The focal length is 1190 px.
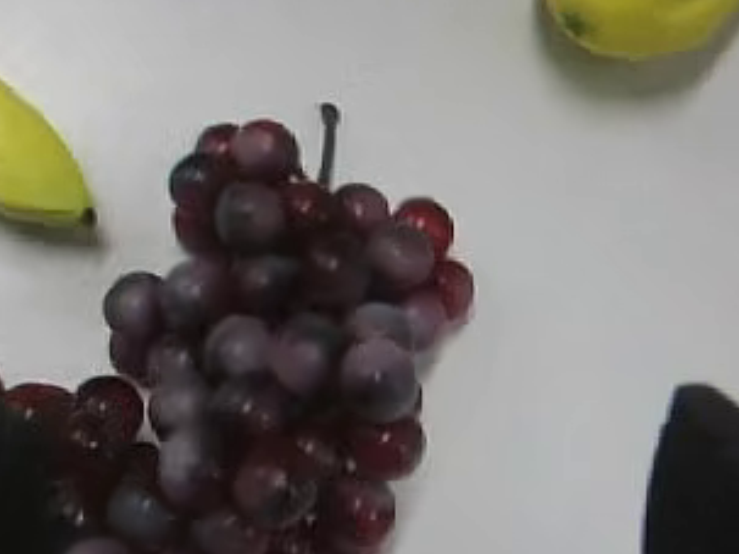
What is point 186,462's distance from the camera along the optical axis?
25.6cm

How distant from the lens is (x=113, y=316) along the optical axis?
0.967 feet

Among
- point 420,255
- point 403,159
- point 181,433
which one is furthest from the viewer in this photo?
point 403,159

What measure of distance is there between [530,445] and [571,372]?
0.96 inches

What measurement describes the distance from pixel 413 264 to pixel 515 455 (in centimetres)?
7.0

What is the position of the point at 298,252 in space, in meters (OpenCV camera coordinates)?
(-0.018, -0.006, 0.299)

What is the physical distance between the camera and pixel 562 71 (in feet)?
1.17

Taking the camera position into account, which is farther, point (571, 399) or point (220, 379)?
point (571, 399)

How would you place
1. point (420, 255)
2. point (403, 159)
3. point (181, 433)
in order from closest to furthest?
point (181, 433) → point (420, 255) → point (403, 159)

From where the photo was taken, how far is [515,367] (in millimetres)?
340

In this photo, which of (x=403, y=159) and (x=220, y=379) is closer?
(x=220, y=379)

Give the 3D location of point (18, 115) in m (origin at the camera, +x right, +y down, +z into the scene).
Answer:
(-0.088, -0.041, 0.300)

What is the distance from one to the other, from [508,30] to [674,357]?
0.11 meters

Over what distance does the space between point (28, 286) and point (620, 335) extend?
16.7cm

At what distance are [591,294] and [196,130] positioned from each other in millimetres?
123

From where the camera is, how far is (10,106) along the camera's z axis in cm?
30.1

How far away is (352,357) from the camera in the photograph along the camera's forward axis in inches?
10.25

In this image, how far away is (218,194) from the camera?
29.9 cm

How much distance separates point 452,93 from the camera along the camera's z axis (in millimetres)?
350

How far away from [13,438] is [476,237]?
0.24 meters

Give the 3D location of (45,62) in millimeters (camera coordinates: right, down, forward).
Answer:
(-90, -60, 331)

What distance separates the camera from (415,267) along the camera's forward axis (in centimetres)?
30.0

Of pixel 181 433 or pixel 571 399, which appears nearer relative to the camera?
pixel 181 433
